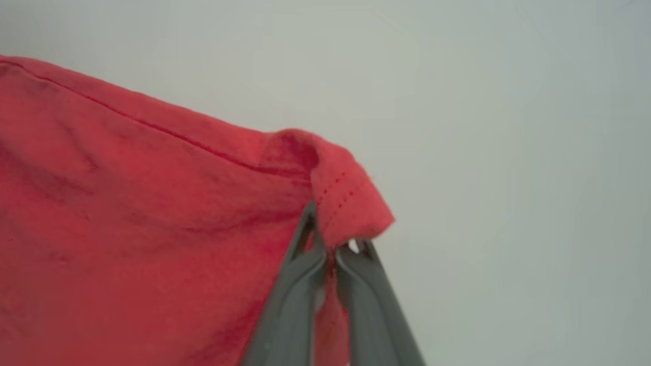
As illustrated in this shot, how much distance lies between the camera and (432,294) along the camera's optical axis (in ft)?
0.840

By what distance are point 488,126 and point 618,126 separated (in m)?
0.094

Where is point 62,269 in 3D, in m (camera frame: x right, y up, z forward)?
(-0.158, -0.052, 0.195)

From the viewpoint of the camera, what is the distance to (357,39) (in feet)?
0.833

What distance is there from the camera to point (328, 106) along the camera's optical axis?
25.8cm

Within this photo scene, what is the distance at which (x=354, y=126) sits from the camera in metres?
0.258

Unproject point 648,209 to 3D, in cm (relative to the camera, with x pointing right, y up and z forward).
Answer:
(24.1, -1.9, 23.9)

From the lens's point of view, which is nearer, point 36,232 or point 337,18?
point 36,232

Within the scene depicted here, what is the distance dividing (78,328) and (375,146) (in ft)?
0.744

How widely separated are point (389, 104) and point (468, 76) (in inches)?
2.40

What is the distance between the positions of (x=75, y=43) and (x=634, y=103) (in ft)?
1.418

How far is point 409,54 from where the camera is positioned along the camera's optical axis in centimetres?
25.1

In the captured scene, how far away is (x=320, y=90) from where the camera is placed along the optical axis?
10.14 inches

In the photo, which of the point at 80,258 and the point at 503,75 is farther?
the point at 503,75

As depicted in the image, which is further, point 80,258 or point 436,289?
point 436,289

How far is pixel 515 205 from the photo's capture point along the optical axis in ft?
0.816

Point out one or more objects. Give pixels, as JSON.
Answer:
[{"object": "red-and-white jersey T-shirt", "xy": [63, 220]}]

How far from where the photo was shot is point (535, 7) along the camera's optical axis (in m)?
0.238
